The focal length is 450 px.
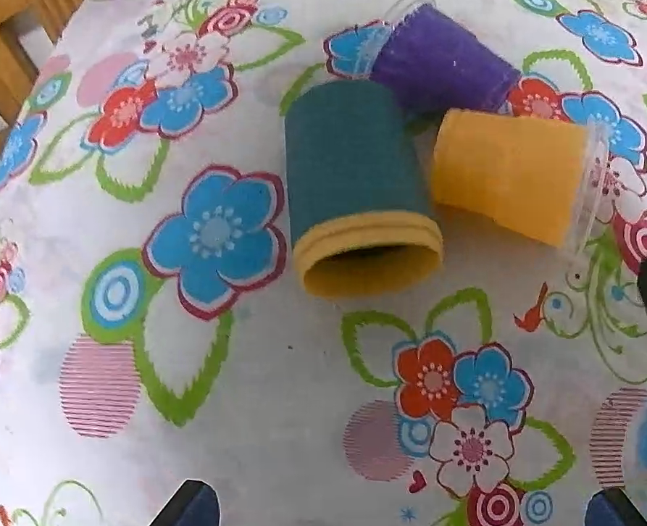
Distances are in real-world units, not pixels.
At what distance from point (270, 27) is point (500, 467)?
358mm

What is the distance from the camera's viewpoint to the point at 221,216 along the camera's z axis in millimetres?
254

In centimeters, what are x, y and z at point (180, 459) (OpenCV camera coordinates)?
(-7.5, 9.3, 19.8)

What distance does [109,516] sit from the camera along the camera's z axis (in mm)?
187

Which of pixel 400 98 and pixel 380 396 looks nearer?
pixel 380 396

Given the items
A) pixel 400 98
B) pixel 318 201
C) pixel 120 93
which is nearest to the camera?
pixel 318 201

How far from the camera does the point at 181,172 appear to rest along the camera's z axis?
0.273m

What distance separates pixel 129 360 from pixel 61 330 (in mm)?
57

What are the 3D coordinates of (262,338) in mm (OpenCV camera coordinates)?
(-31, 37, 220)

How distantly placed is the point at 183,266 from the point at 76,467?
0.418 feet

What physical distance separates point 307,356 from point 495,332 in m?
0.096

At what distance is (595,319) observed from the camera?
0.208 meters

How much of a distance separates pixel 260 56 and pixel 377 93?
0.144 metres

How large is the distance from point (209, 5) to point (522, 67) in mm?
281

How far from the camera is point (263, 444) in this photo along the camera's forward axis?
19.7cm

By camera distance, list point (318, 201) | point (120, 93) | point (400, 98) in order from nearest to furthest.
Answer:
1. point (318, 201)
2. point (400, 98)
3. point (120, 93)

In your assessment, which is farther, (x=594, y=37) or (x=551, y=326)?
(x=594, y=37)

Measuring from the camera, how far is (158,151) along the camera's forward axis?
0.284 m

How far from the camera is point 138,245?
0.253m

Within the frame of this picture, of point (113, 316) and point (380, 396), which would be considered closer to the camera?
point (380, 396)

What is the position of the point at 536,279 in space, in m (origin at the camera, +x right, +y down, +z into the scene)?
(0.114, 0.006, 0.221)

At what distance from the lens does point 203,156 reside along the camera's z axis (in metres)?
0.276

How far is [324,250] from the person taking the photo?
18.0 centimetres
